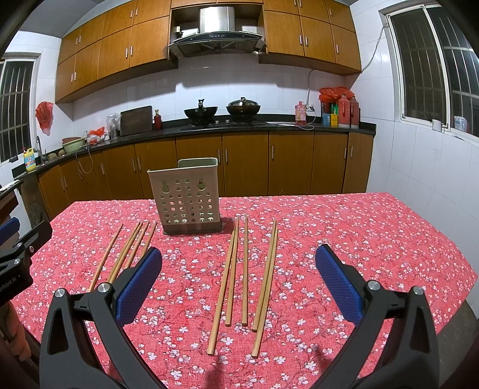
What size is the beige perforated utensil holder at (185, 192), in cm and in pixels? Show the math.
Physical span: about 15.7 cm
Edge pixels: (182, 159), (186, 233)
Span in the image = sqrt((186 - 182)^2 + (233 - 159)^2) = 74 px
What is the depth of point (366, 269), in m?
0.246
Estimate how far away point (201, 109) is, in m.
1.424
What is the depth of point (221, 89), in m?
1.751
